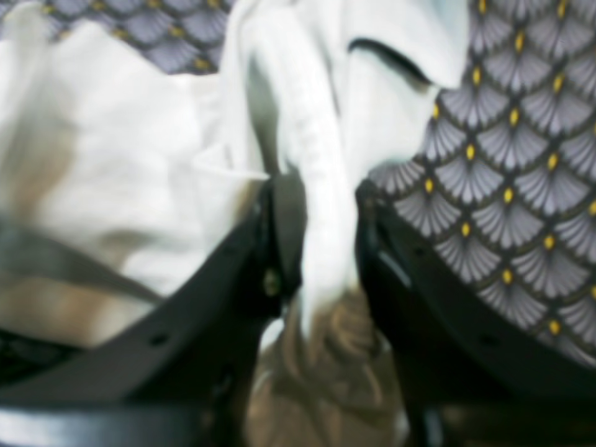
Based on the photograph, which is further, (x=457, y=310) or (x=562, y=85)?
(x=562, y=85)

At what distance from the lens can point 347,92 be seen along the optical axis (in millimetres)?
115

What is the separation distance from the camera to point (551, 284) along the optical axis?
0.15 m

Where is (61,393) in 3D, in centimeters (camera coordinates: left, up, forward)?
(3.2, -2.3, 4.8)

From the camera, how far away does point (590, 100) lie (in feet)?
0.51

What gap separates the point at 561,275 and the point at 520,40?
0.395 ft

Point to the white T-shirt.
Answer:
(117,154)

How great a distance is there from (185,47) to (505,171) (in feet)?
0.62

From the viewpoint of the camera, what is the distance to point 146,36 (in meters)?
0.21

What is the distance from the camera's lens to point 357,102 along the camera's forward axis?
0.12 m

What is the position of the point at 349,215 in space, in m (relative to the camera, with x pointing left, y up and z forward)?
(-0.016, 0.002, 0.103)

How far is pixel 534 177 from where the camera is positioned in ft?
0.51

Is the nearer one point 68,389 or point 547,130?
point 68,389

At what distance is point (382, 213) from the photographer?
0.10 m

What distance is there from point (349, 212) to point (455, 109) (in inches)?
4.23

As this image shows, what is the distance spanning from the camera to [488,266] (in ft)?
0.51

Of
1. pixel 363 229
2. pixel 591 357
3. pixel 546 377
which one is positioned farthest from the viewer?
pixel 591 357

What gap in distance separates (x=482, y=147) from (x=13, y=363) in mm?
278
